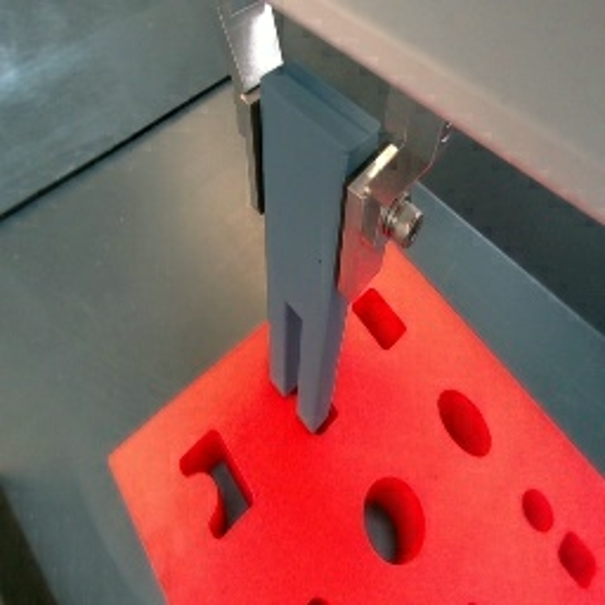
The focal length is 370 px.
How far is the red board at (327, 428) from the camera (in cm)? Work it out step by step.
Physical size ~ 26.3 cm
Edges: (140, 428), (556, 428)
Size in pixels = 556 - 140 = 416 px
Depth = focal length * physical size / size in pixels = 370 * 26.3 / 416 = 23.4 cm
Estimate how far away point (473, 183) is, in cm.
36.7
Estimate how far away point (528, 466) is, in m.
0.227
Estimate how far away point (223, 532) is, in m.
0.226
